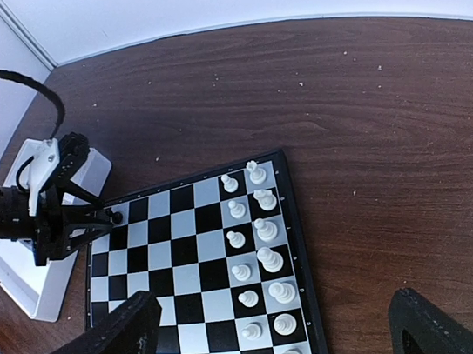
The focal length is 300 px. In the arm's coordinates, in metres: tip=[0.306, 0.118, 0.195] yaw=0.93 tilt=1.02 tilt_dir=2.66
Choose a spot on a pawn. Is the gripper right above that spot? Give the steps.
Pawn: pixel (229, 183)
Where the gripper would land: (323, 318)
Gap right in the image ≈ -0.087 m
Gap up in the image ≈ 0.141 m
Image right, in the arm's axes = (cos(yaw), sin(yaw)) = (cos(0.93), sin(0.93)) = (0.598, 0.802)
Image up, in the arm's axes = (-sin(yaw), cos(yaw)) = (-0.802, 0.598)
Move = gap right × image right + gap up × image up = -0.087 × (0.598, 0.802) + 0.141 × (-0.802, 0.598) = (-0.165, 0.015) m
New position = tip + move = (0.306, 0.118) + (-0.165, 0.015) = (0.141, 0.133) m
Length of the move = √((-0.165)² + 0.015²) = 0.166 m
Lined up (within 0.02 m)? 0.166 ≥ 0.02, so no
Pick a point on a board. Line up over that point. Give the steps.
Board: pixel (170, 249)
Where the gripper would land: (323, 318)
Gap right in the image ≈ -0.159 m
Gap up in the image ≈ 0.075 m
Image right, in the arm's axes = (cos(yaw), sin(yaw)) = (cos(0.93), sin(0.93)) = (0.598, 0.802)
Image up, in the arm's axes = (-sin(yaw), cos(yaw)) = (-0.802, 0.598)
Move = gap right × image right + gap up × image up = -0.159 × (0.598, 0.802) + 0.075 × (-0.802, 0.598) = (-0.155, -0.083) m
New position = tip + move = (0.306, 0.118) + (-0.155, -0.083) = (0.151, 0.035) m
Length of the move = √((-0.155)² + (-0.083)²) = 0.176 m
Lined up to begin with (within 0.02 m)? 0.176 ≥ 0.02, so no
